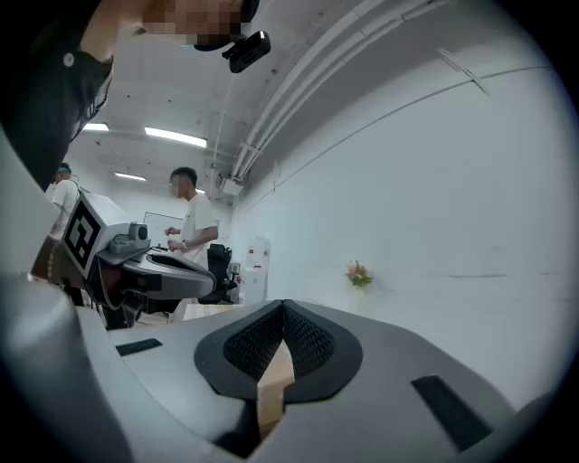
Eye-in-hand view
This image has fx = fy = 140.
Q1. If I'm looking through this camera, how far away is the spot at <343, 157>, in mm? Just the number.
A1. 1048

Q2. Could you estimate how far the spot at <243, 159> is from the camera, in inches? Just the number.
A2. 101.6

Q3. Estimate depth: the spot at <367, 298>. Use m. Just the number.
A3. 0.709

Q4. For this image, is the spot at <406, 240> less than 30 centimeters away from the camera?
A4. No.

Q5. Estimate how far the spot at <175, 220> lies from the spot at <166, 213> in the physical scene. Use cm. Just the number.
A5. 100.9

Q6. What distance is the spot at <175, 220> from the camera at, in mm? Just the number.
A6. 3250

